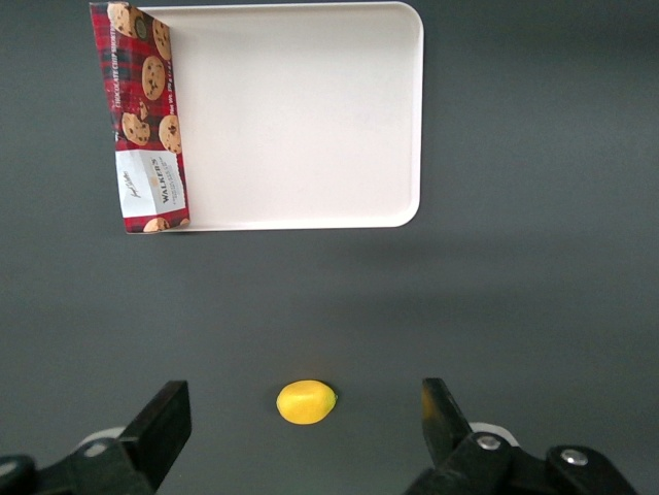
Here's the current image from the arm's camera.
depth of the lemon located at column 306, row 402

0.555m.

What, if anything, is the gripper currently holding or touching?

The gripper is not holding or touching any object.

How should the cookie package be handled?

Gently, without crushing it.

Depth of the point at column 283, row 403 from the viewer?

0.561m.

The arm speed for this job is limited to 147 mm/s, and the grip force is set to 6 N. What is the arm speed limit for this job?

147 mm/s

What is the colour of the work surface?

The work surface is dark grey.

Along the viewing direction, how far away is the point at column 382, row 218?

0.529m.

